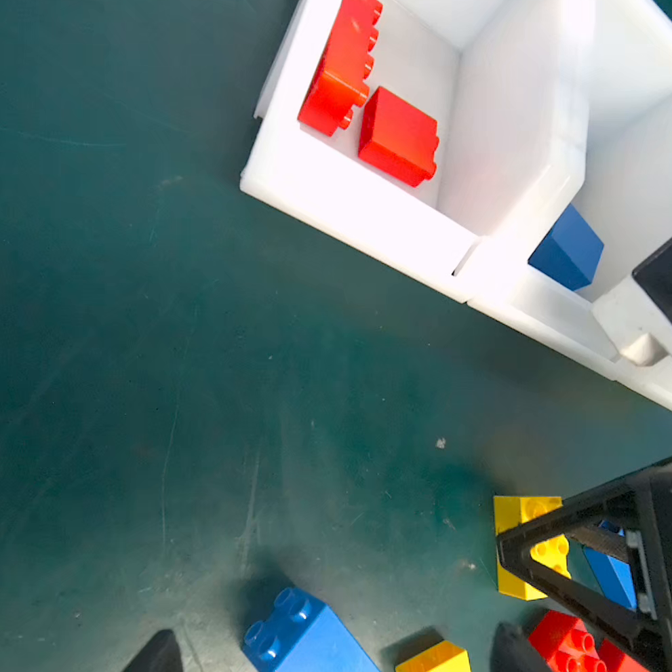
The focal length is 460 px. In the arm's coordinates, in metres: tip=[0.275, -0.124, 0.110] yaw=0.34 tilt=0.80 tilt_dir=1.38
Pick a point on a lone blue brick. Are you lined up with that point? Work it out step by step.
Lone blue brick: pixel (311, 660)
Spot straight below the gripper: (224, 540)
Offset right in the picture: about 0.025 m
Offset up in the picture: about -0.037 m
Picture right, in the arm's axes = (cos(yaw), sin(yaw)) = (cos(0.34), sin(0.34)) = (0.943, 0.333)
Picture up, in the arm's axes = (-sin(yaw), cos(yaw)) = (-0.333, 0.943)
Move = offset right * picture right + offset up * picture up = 0.025 * (0.943, 0.333) + (-0.037) * (-0.333, 0.943) = (0.036, -0.027) m
Goal = tip + move = (0.275, -0.124) + (0.036, -0.027) = (0.311, -0.151) m
Distance to move = sqrt(0.036^2 + (-0.027)^2) = 0.045 m
Lined up (within 0.02 m)? 0.045 >= 0.02, so no
